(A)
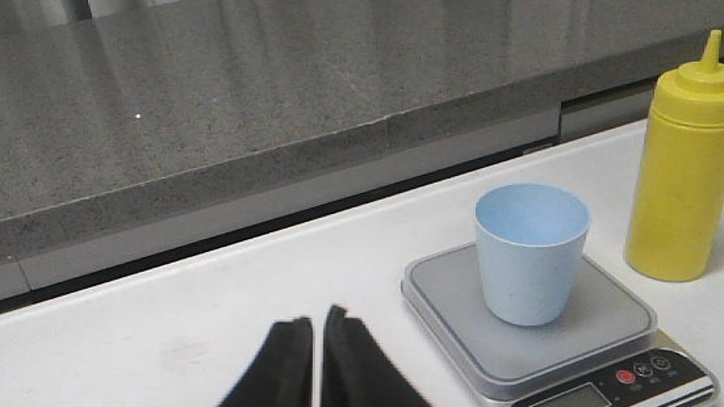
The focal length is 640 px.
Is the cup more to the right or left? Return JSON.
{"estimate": "right"}

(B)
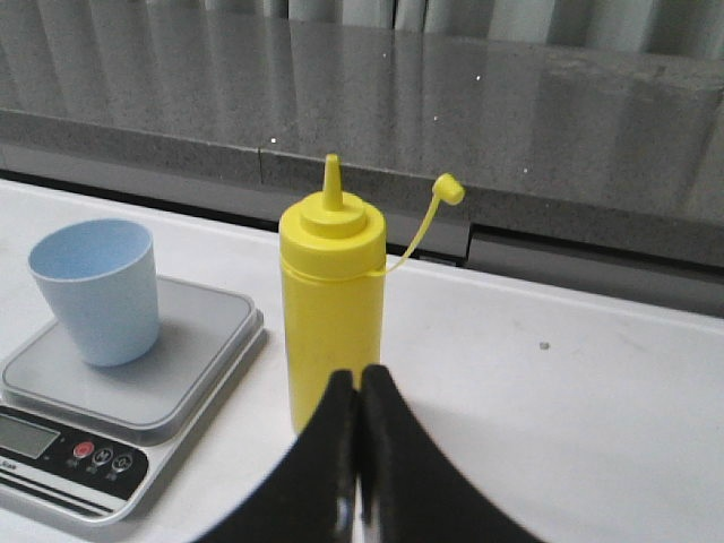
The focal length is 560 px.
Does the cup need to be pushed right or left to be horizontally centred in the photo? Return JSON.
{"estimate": "right"}

